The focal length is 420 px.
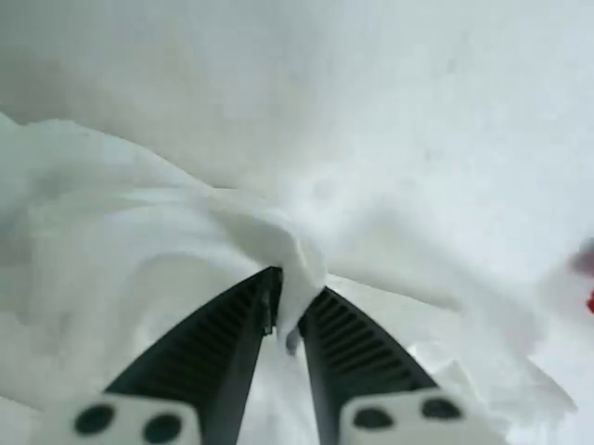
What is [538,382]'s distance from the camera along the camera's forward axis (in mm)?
175

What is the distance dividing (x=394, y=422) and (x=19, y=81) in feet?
0.46

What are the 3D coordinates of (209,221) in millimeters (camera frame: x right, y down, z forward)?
(-33, -1, 141)

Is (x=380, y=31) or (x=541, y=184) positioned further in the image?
(x=541, y=184)

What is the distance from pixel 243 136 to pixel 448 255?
0.08m

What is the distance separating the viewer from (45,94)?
0.13m

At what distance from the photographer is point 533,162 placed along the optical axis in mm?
127

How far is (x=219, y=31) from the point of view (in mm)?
113

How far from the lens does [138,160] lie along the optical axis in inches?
5.27

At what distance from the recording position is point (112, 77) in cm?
12.4

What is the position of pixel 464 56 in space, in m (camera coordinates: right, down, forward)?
(0.042, -0.044, 0.111)

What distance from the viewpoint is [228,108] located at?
12.6 centimetres

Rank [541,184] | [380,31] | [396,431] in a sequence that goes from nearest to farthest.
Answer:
[396,431] → [380,31] → [541,184]

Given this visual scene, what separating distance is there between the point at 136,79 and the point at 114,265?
0.07 m

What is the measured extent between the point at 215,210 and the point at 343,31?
68 mm

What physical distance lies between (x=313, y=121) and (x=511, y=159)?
61 mm

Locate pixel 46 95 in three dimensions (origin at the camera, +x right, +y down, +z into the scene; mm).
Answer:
(-80, -39, 129)

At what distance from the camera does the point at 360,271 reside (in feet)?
0.52

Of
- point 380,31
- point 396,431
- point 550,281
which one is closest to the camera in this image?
point 396,431

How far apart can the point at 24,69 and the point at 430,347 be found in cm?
16.7

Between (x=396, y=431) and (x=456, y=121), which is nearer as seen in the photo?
(x=396, y=431)

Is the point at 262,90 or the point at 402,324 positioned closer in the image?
the point at 262,90

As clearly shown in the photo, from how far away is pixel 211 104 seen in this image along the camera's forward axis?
126 mm
